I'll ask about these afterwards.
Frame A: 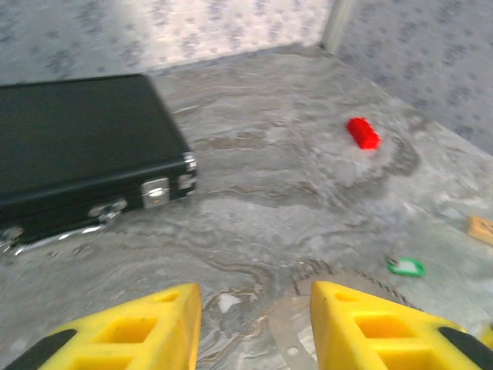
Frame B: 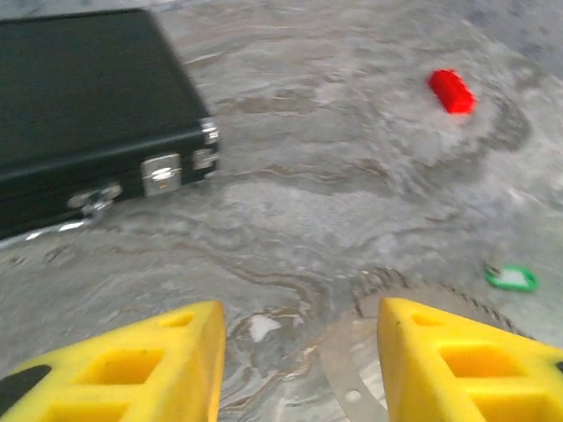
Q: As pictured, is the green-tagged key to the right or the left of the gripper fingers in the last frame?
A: right
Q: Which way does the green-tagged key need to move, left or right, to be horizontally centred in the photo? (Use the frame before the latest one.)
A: left
